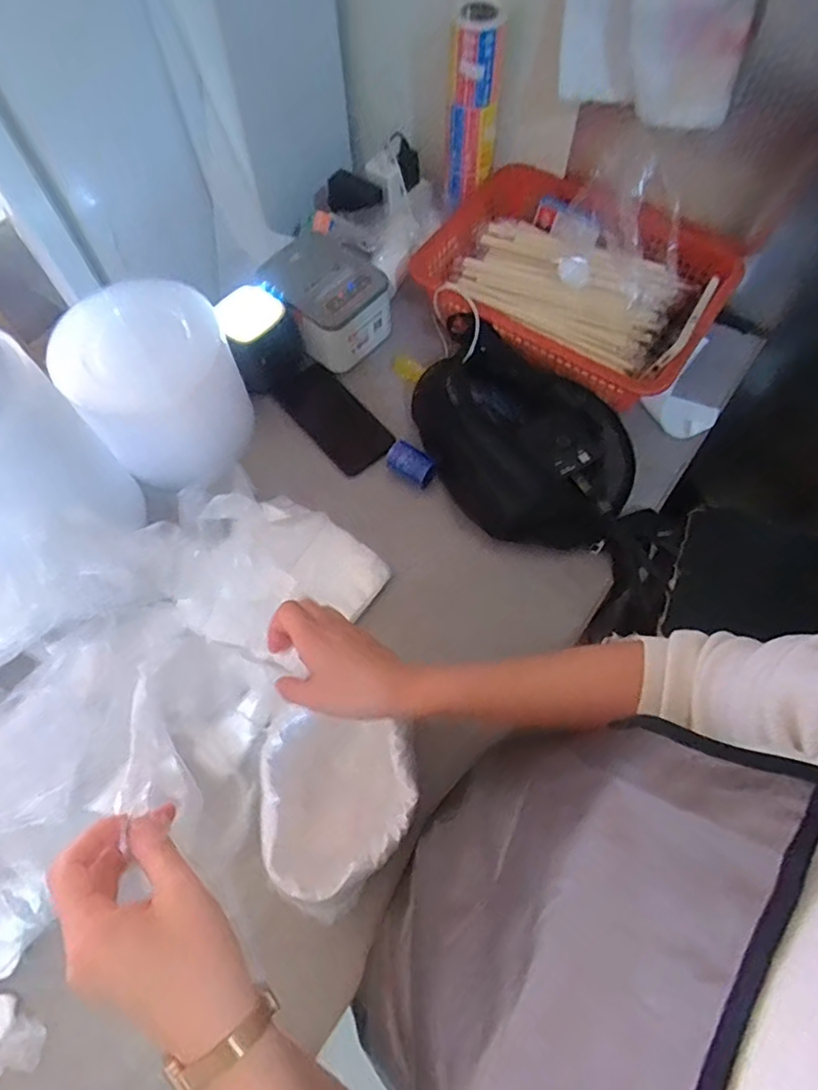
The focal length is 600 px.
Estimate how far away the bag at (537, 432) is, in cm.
69.4
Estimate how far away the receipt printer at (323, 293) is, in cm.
75.9
